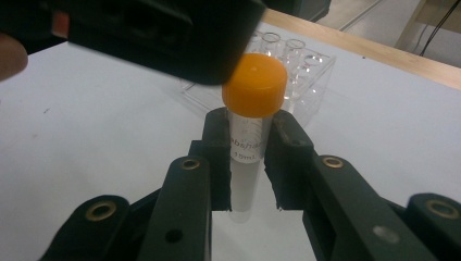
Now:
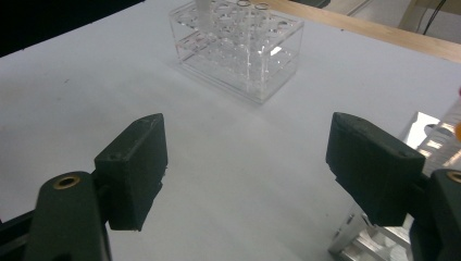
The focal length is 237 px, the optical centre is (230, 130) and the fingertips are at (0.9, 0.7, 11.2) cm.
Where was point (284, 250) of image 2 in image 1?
out of view
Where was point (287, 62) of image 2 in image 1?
[314, 102]
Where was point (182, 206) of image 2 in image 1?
out of view
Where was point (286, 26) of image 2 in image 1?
[314, 62]
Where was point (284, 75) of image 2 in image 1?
[308, 115]
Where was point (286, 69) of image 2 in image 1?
[312, 109]
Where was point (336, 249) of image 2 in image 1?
out of view
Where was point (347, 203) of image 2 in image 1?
out of view
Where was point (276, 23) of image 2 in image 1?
[303, 57]
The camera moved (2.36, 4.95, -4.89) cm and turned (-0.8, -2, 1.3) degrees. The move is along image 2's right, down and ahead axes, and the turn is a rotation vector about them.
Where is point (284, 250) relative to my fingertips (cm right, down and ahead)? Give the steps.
Same point in image 1: out of view, so can't triangulate
Depth ≈ 18.3 cm
Right of the camera = (x − centre x) × depth ÷ focal length = (284 − 230) × 18.3 ÷ 237 = 4.2 cm
Down from the camera = (y − centre y) × depth ÷ focal length = (250 − 130) × 18.3 ÷ 237 = 9.3 cm
From the fingertips = (right, down, depth) − fingertips = (4.2, 9.3, 18.3) − (0.9, 0.7, 11.2) = (3.3, 8.6, 7.1) cm
Would the fingertips close on that exact spot? no
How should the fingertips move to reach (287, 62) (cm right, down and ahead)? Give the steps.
Same point in image 1: (314, 102)
Lens distortion: small
With the camera's turn undone = (314, 102) rotated by (0.8, 2, -1.3) degrees = (323, 96)
Shift in x = 323 − 287 = 36 px
Pixels from centre = 323 − 230 = 93 px
Depth = (focal length × move right − pixels from centre × move ahead) ÷ shift = (237 × 2.36 − 93 × (-4.89)) ÷ 36 = (559.32 − (-454.77)) ÷ 36 = 1014.09 ÷ 36 = 28.2 cm
Right of the camera = (x − centre x) × depth ÷ focal length = (287 − 230) × 28.2 ÷ 237 = 6.8 cm
Down from the camera = (y − centre y) × depth ÷ focal length = (62 − 130) × 28.2 ÷ 237 = -8.1 cm
From the fingertips = (right, down, depth) − fingertips = (6.8, -8.1, 28.2) − (0.9, 0.7, 11.2) = (5.9, -8.8, 17.0) cm
Would the fingertips close on that exact spot? no
